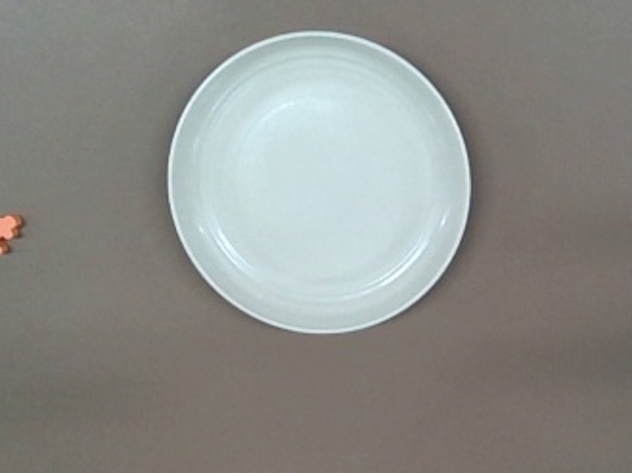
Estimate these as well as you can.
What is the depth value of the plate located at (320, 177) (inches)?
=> 19.8 inches
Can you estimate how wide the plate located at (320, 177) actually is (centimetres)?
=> 19.8 centimetres
